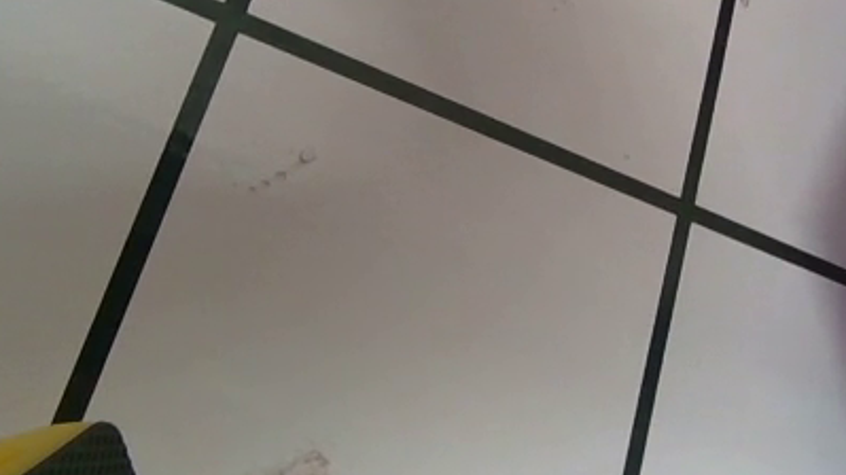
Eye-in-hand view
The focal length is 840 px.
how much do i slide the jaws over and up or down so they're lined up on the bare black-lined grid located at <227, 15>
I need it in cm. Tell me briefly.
About 5.3 cm left and 3.0 cm up.
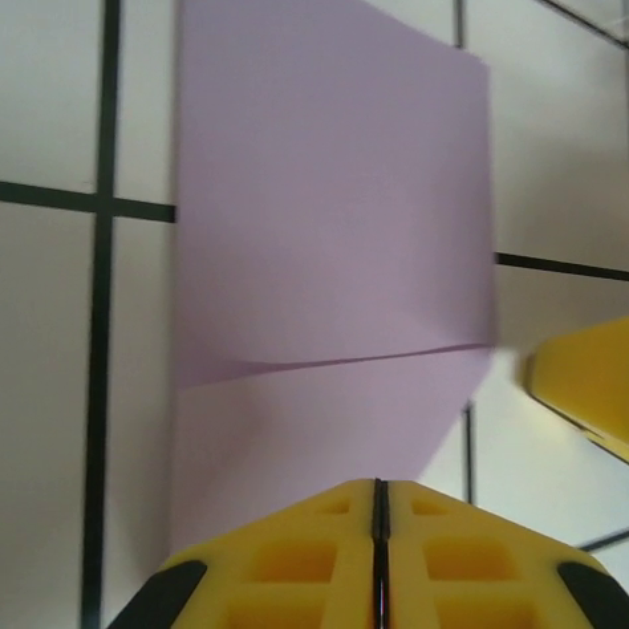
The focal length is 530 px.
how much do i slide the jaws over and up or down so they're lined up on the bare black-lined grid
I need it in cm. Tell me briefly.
About 5.7 cm left and 4.5 cm up.
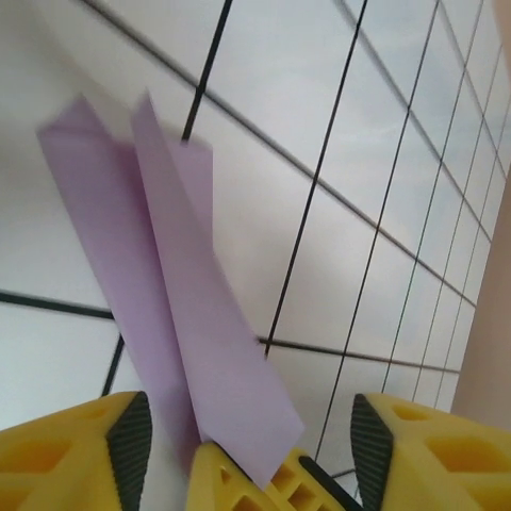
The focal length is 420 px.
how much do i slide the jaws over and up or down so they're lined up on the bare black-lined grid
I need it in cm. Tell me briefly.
About 4.9 cm left and 8.3 cm up.
